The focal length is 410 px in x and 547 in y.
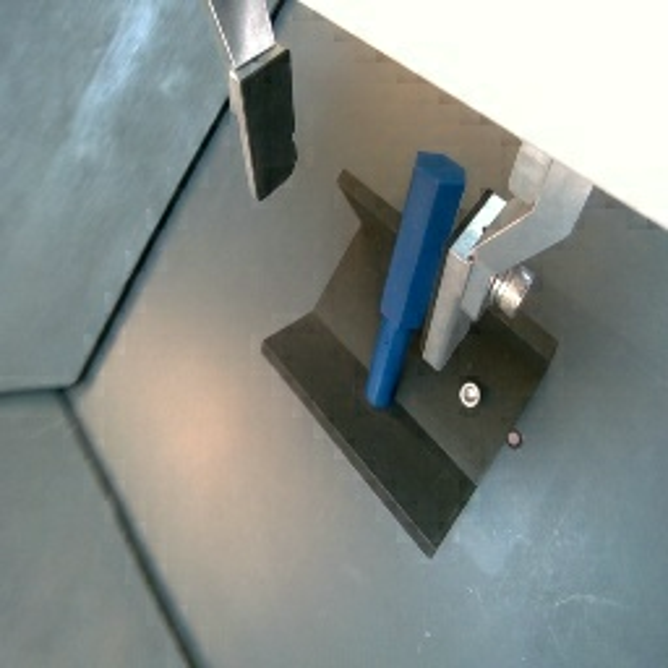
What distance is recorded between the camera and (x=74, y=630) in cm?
24.9

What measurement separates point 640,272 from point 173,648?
30.5 cm

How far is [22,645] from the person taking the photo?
0.790 ft

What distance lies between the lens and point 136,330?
0.322 metres

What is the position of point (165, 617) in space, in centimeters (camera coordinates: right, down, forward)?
(-10.5, 13.9, 26.4)

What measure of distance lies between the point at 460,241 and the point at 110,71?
29.9cm

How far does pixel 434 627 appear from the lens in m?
0.205

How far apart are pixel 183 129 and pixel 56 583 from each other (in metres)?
0.253

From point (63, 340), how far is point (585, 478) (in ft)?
1.185

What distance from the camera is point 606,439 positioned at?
0.189m

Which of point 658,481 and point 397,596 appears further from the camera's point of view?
point 397,596

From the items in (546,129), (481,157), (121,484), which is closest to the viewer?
(546,129)

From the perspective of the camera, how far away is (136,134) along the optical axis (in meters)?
0.306

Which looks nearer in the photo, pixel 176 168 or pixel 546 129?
pixel 546 129

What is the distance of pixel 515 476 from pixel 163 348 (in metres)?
0.246

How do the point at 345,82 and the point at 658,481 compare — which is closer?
the point at 658,481

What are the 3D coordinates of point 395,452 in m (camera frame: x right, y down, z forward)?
(0.034, 0.044, 0.202)

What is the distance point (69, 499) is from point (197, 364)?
0.120 meters

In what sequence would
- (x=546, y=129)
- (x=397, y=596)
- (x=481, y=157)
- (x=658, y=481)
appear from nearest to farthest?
1. (x=546, y=129)
2. (x=658, y=481)
3. (x=397, y=596)
4. (x=481, y=157)

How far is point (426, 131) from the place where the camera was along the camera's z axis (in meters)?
0.251

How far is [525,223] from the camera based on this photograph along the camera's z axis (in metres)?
0.087

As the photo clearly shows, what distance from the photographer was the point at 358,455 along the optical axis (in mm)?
196

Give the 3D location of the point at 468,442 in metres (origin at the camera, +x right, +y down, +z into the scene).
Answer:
(0.072, 0.041, 0.206)
